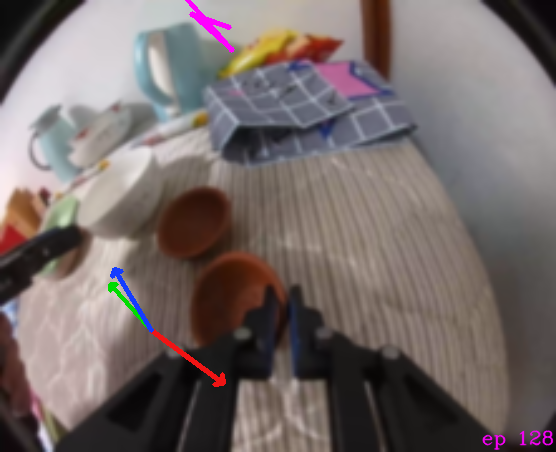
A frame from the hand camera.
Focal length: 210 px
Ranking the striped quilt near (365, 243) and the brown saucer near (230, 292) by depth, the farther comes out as the striped quilt.
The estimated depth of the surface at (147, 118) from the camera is 0.434 meters.
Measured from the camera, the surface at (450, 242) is 0.155 meters away.
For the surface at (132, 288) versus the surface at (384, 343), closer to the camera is the surface at (384, 343).
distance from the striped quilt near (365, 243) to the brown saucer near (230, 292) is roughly 0.113 meters
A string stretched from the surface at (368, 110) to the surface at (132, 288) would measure 0.339 meters.
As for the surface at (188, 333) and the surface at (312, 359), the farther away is the surface at (188, 333).
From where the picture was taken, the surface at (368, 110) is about 0.221 meters away.
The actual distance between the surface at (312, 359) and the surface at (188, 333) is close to 0.124 meters.
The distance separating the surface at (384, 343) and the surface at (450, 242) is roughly 0.114 meters.
